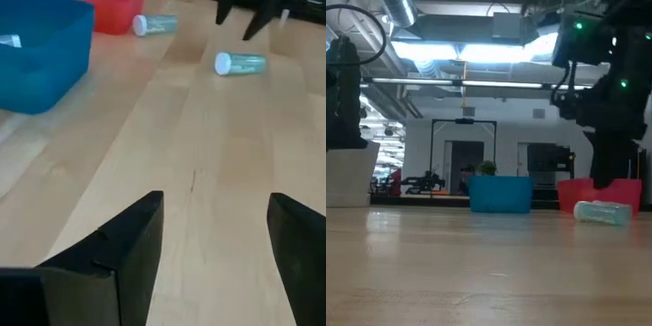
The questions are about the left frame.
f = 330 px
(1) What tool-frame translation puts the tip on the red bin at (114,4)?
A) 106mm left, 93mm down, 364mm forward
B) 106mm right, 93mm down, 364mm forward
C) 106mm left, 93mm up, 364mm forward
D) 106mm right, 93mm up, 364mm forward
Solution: C)
